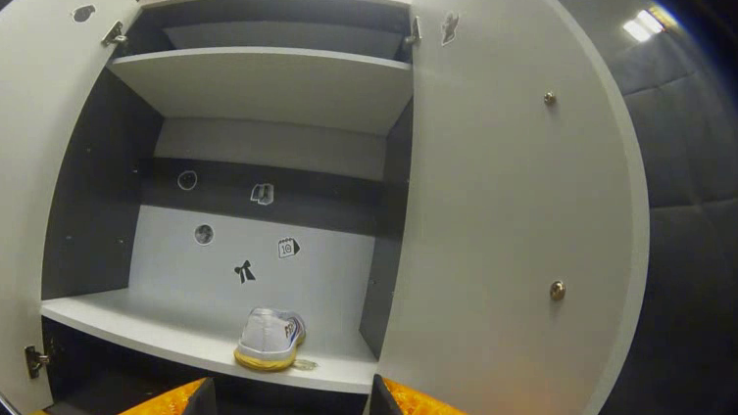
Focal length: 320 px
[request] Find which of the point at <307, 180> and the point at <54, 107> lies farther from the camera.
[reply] point at <307, 180>
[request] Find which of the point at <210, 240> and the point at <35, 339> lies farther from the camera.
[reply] point at <210, 240>
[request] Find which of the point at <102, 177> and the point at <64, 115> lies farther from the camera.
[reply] point at <102, 177>
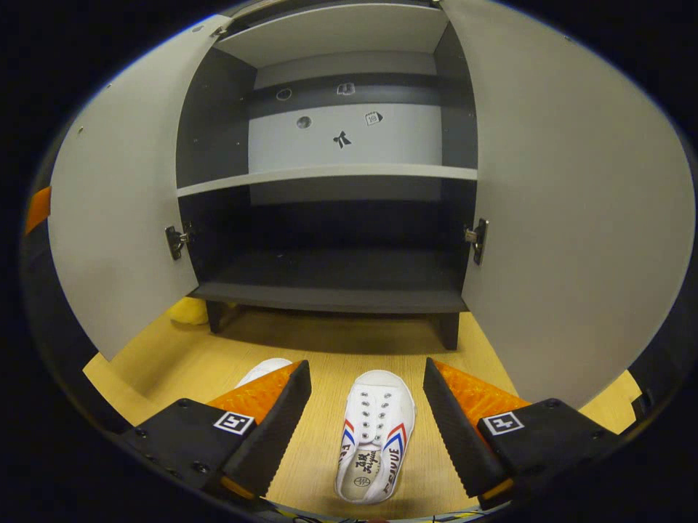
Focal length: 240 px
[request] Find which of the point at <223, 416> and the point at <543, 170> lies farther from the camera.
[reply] point at <543, 170>
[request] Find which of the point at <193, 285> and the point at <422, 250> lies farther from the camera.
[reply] point at <422, 250>
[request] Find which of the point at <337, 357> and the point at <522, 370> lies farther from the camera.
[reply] point at <337, 357>
